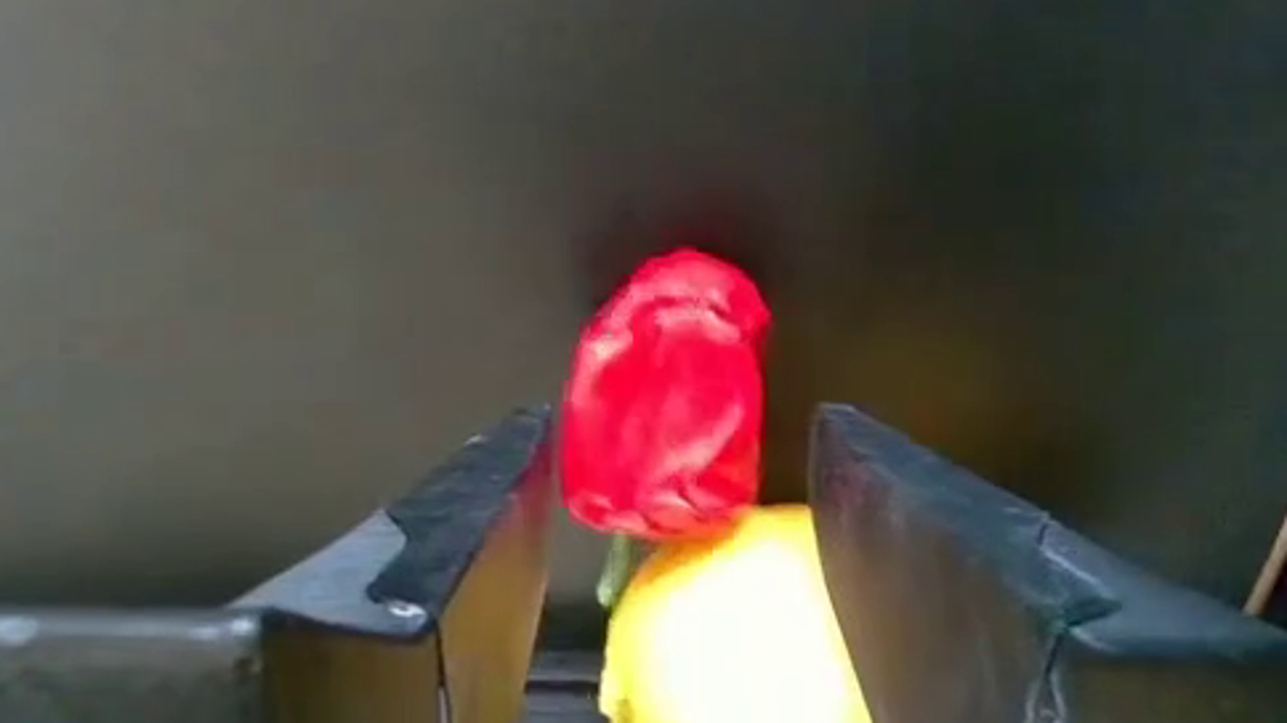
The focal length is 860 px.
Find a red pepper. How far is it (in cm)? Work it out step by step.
Position in the image: (660, 415)
Endpoints: (654, 539), (669, 257)
Apparent span = √((669 - 654)² + (539 - 257)²) = 282 px
True span ≈ 3.5 cm
Distance from the camera = focal length · true span / apparent span = 860 · 3.5 / 282 = 10.7 cm
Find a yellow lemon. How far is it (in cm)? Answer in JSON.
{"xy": [732, 684], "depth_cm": 10.5}
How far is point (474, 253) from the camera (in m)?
0.118
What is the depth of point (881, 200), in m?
0.113
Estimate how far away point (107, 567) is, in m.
0.152
